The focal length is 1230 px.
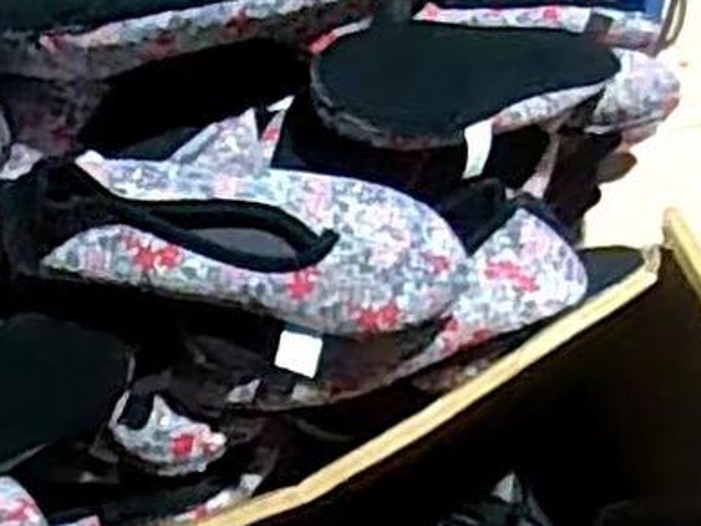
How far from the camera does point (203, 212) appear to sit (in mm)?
647

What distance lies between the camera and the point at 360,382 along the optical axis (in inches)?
27.20

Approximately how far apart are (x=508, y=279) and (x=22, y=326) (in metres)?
0.27

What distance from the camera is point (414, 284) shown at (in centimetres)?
64.9

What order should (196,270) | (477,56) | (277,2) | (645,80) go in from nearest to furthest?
(196,270) < (277,2) < (477,56) < (645,80)

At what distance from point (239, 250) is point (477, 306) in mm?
144

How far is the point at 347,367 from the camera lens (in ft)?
2.21

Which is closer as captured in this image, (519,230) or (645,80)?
(519,230)

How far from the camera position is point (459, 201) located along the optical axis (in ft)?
2.49

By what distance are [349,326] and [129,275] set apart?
0.378ft

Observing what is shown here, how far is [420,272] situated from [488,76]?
0.618 feet

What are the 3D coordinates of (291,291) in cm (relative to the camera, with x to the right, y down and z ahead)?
(-3.0, 1.5, 63.0)

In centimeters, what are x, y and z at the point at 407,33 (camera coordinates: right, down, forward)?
(3.6, -14.7, 78.6)

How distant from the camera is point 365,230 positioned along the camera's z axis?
0.67 metres

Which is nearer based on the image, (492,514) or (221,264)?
(221,264)

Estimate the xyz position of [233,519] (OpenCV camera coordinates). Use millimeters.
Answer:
(-60, 133, 640)

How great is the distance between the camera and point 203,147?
752 millimetres

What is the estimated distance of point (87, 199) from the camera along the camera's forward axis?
63.0 centimetres

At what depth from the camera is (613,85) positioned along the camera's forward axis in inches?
34.37

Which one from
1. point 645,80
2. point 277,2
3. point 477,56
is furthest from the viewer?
point 645,80

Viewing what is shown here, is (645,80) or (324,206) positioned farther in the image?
(645,80)

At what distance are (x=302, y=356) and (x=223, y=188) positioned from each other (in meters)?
0.10

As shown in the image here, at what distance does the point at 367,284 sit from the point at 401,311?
0.02 m
